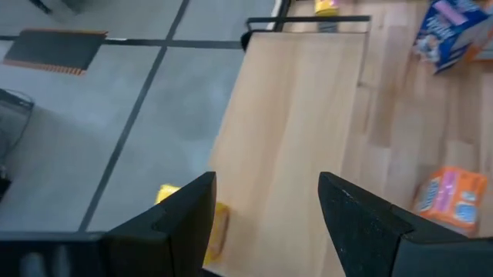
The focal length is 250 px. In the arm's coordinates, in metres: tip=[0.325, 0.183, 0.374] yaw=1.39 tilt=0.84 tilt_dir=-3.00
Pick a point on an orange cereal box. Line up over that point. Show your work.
Orange cereal box: at (449, 196)
Spot straight below the gripper: (320, 231)
Offset right in the image ≈ 0.155 m
Offset up in the image ≈ 0.037 m
Image right, in the arm's axes = (cos(yaw), sin(yaw)) = (cos(1.39), sin(1.39)) = (0.180, 0.984)
Image up, in the arm's axes = (-sin(yaw), cos(yaw)) = (-0.984, 0.180)
Move = offset right · image right + offset up · image up = 0.155 · (0.180, 0.984) + 0.037 · (-0.984, 0.180) = (-0.009, 0.159) m
Goal = tip + move = (0.325, 0.183) + (-0.009, 0.159) = (0.316, 0.342) m
Length of the move = √((-0.009)² + 0.159²) = 0.159 m
Lined up already (within 0.02 m)? 0.159 ≥ 0.02, so no
